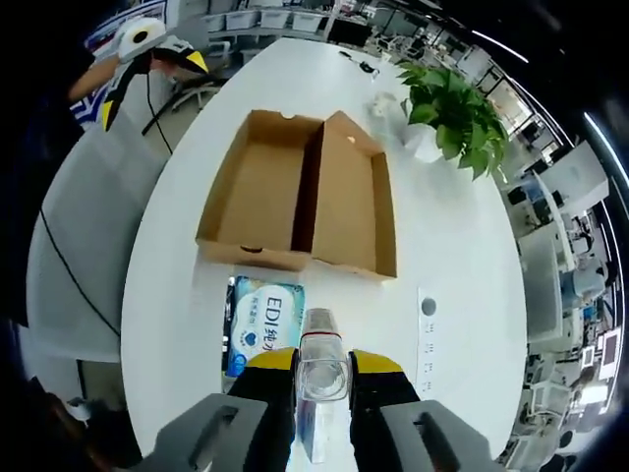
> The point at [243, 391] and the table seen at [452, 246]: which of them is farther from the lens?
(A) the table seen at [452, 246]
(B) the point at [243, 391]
(A)
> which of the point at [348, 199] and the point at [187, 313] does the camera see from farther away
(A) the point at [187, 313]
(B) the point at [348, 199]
(B)
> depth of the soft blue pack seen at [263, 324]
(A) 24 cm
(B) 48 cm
(A)
